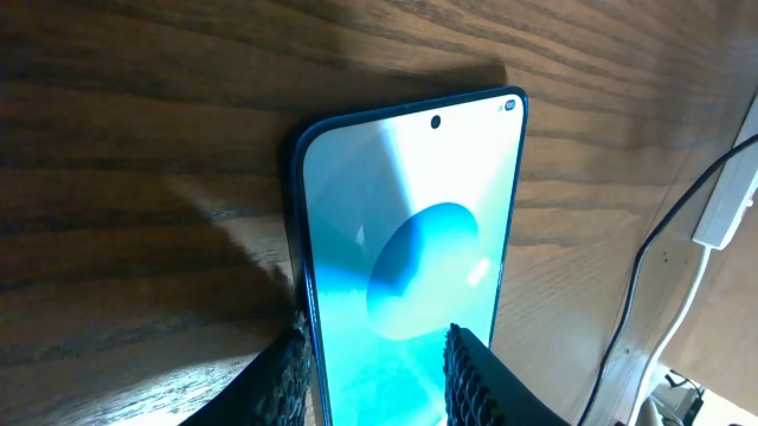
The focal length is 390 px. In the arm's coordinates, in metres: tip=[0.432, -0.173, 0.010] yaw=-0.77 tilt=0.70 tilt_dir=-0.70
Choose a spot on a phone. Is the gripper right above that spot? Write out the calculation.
Phone: pixel (400, 172)
Going straight down, the gripper lands at: (355, 329)
Offset right in the image ≈ 0.013 m
Offset up in the image ≈ 0.042 m
Image right, in the arm's axes = (cos(yaw), sin(yaw)) = (cos(-0.77), sin(-0.77)) = (0.718, -0.696)
Image up, in the arm's axes = (-sin(yaw), cos(yaw)) = (0.696, 0.718)
Move = offset right × image right + offset up × image up = 0.013 × (0.718, -0.696) + 0.042 × (0.696, 0.718) = (0.039, 0.021) m
Target = tip + move = (0.432, -0.173) + (0.039, 0.021) = (0.471, -0.152) m
Length of the move = √(0.039² + 0.021²) = 0.044 m
Lined up (within 0.02 m)? 0.044 ≥ 0.02, so no
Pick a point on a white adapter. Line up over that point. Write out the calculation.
White adapter: pixel (730, 201)
Going straight down, the gripper lands at: (355, 329)
Offset right in the image ≈ 0.440 m
Offset up in the image ≈ -0.065 m (measured parallel to the ground, though from here the point appears above the landing spot)
Image right, in the arm's axes = (cos(yaw), sin(yaw)) = (cos(-0.77), sin(-0.77)) = (0.718, -0.696)
Image up, in the arm's axes = (-sin(yaw), cos(yaw)) = (0.696, 0.718)
Move = offset right × image right + offset up × image up = 0.440 × (0.718, -0.696) + (-0.065) × (0.696, 0.718) = (0.271, -0.353) m
Target = tip + move = (0.432, -0.173) + (0.271, -0.353) = (0.703, -0.526) m
Length of the move = √(0.271² + (-0.353)²) = 0.445 m
Lined up to begin with (within 0.02 m)? 0.445 ≥ 0.02, so no
